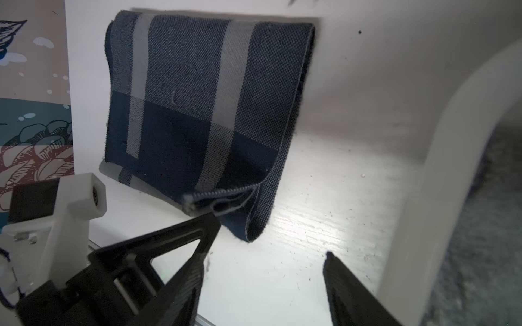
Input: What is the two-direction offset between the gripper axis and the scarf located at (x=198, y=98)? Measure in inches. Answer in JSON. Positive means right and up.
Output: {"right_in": -2.9, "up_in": 2.1}
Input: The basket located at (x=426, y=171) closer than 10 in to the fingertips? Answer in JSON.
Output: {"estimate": true}
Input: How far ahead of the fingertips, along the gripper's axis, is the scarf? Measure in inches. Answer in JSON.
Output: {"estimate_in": 6.1}
